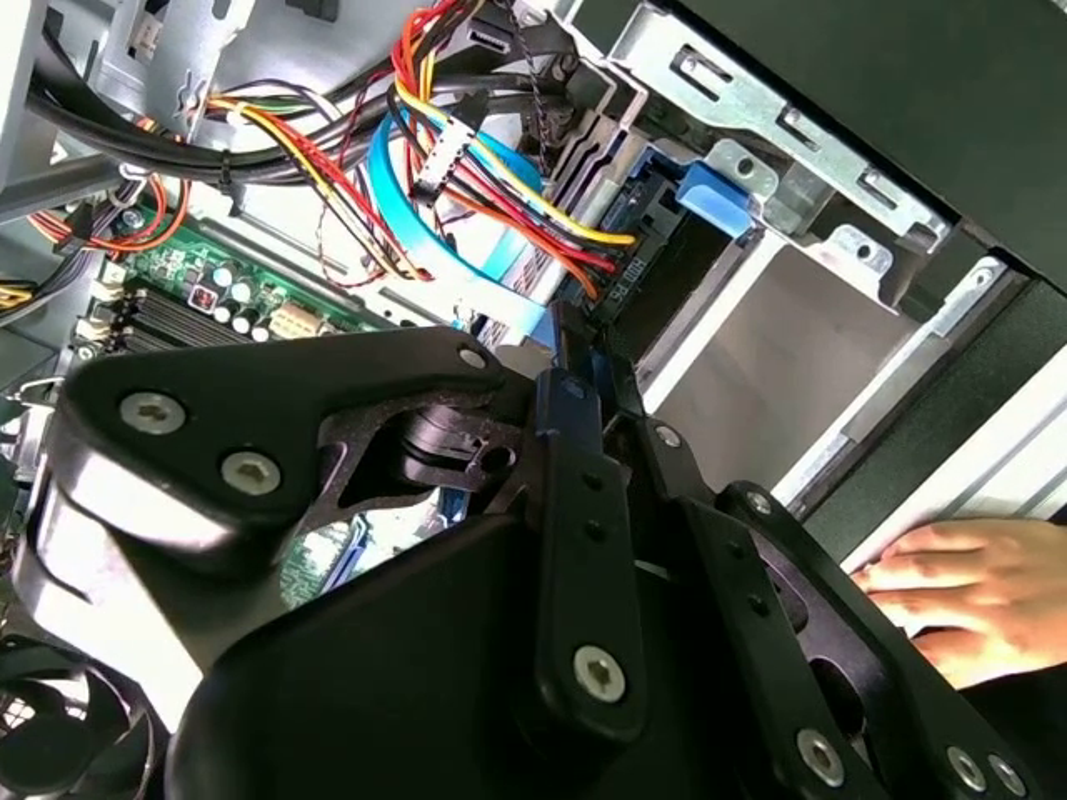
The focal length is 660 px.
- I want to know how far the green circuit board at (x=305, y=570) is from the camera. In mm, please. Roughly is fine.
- approx. 373mm
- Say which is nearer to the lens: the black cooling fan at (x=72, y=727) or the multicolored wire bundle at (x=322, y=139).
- the multicolored wire bundle
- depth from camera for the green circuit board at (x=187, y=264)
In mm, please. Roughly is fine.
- approx. 292mm
